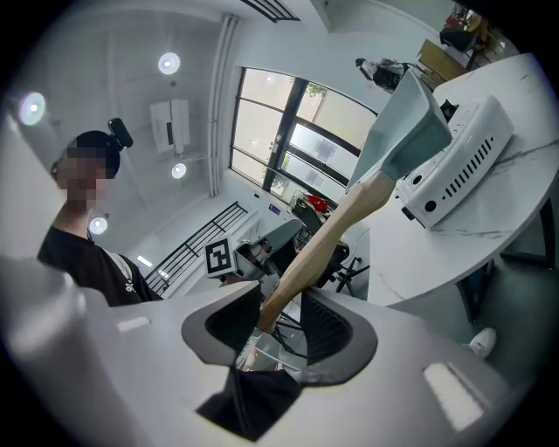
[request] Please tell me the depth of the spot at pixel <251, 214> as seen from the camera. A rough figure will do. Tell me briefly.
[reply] 4.9 m from the camera.
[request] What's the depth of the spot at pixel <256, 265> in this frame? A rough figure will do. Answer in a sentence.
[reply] The depth is 0.2 m.
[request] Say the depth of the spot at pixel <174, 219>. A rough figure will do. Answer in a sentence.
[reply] The spot at pixel <174, 219> sits about 4.0 m away.
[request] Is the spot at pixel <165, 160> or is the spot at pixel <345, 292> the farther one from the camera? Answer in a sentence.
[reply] My answer is the spot at pixel <165, 160>.
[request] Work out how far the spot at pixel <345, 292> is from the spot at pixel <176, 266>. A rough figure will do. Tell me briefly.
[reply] About 4.4 m apart.
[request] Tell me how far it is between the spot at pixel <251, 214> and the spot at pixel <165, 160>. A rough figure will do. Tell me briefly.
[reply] Around 3.5 m, point to point.
